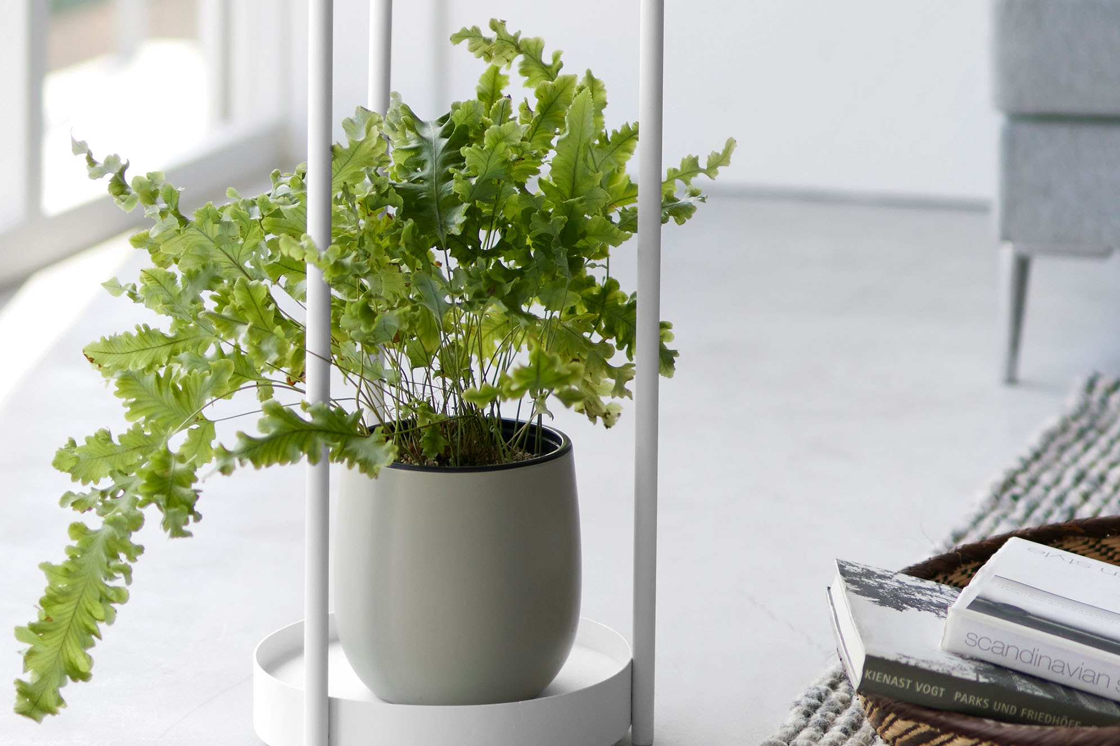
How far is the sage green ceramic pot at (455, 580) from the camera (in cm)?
302.4
